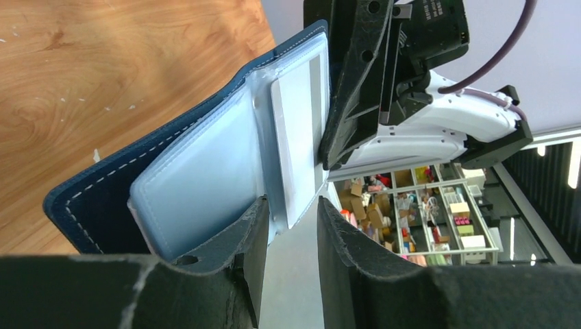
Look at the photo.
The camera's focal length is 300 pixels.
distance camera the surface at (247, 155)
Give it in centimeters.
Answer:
about 12.3 centimeters
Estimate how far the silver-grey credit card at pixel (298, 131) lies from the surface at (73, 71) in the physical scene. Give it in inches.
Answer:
about 7.8 inches
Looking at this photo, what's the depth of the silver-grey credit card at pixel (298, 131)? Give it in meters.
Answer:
about 0.150 meters
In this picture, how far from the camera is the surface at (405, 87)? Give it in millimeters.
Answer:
about 335 millimeters
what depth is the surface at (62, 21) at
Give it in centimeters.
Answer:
about 22.5 centimeters
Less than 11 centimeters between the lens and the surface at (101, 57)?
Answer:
no
